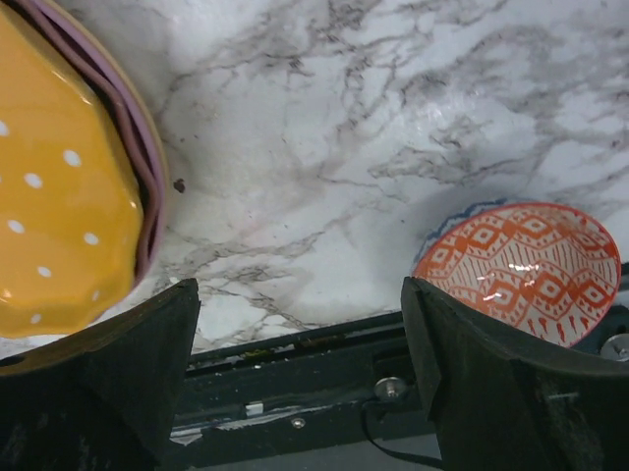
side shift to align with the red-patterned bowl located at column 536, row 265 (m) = right 0.148
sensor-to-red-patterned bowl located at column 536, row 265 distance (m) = 0.249
